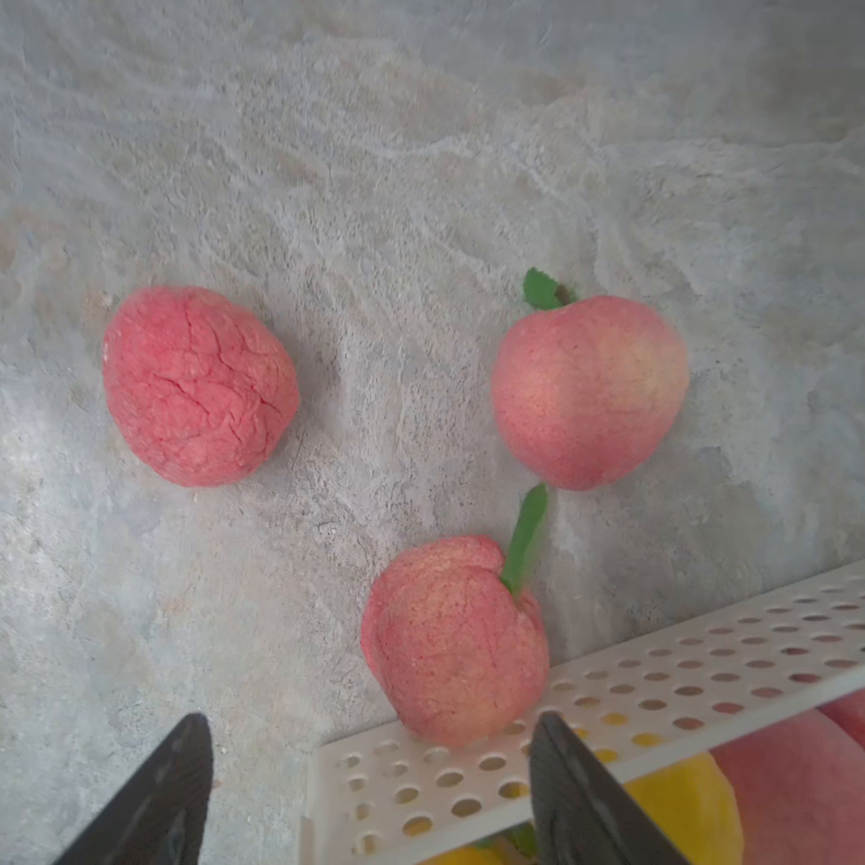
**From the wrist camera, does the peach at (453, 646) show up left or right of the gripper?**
Right.

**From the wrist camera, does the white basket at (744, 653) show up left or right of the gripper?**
Right.

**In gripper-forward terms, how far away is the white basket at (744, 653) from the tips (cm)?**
6.5 centimetres.

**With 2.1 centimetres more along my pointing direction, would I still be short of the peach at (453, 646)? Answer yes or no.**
Yes.

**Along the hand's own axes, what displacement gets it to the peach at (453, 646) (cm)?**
2.6 centimetres to the right, 3.0 centimetres down, 5.0 centimetres forward.

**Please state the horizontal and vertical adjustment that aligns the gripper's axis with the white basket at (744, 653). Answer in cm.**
13.5 centimetres to the right, 4.9 centimetres down.

